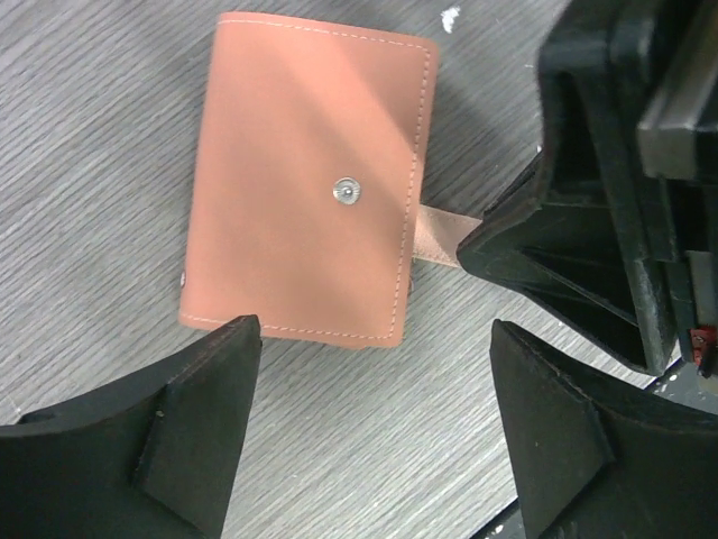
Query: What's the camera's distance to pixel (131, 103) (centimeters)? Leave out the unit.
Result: 17.2
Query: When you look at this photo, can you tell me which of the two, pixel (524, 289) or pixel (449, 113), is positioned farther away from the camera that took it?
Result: pixel (449, 113)
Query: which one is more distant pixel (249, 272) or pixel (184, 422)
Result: pixel (249, 272)
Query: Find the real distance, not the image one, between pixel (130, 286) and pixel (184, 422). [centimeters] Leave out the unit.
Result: 10.3
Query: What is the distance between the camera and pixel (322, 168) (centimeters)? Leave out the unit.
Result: 16.2
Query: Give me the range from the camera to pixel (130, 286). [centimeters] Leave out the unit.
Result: 18.2
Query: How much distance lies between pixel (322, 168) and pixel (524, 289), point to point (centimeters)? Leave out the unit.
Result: 8.0
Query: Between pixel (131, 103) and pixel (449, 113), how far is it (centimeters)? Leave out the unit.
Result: 11.7
